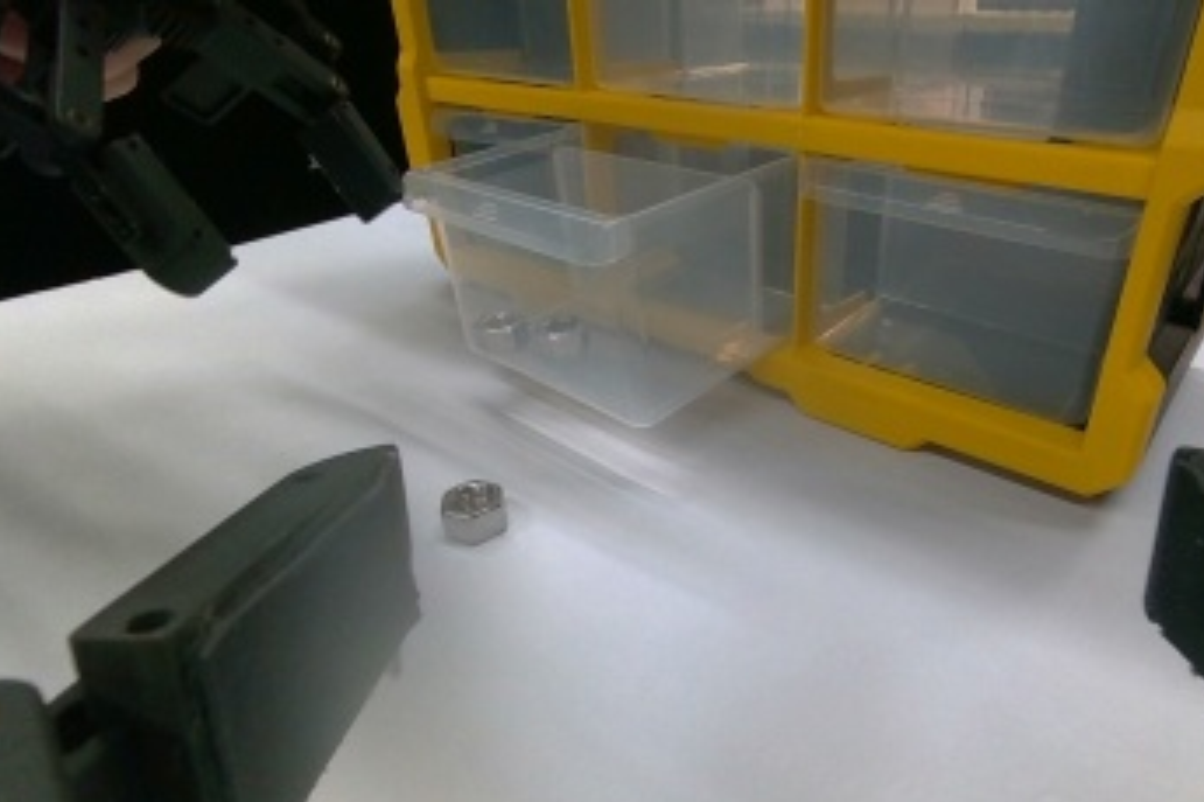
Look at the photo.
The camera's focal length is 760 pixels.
How wide do my fingers need to spread to hold the nut? Roughly is fine. Spell it out.
Twenty-one millimetres
